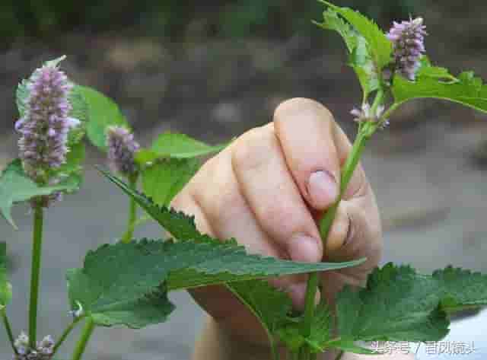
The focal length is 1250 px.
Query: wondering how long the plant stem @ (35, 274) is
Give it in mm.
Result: 49 millimetres
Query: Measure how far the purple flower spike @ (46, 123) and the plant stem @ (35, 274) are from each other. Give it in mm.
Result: 54 millimetres
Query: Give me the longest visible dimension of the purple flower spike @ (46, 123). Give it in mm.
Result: 41 millimetres
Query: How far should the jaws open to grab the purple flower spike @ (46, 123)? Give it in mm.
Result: 21 millimetres
